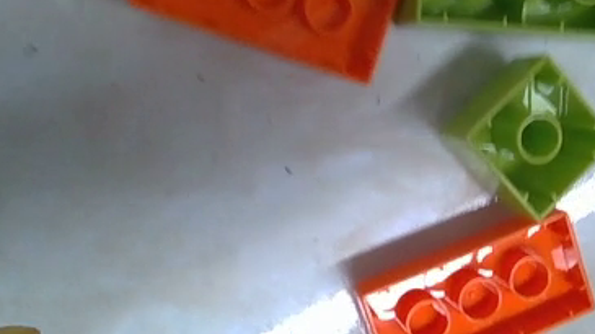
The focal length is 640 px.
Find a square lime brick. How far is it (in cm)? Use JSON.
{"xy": [532, 134], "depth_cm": 17.5}
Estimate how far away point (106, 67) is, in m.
0.167
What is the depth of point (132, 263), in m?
0.172
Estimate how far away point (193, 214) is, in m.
0.174
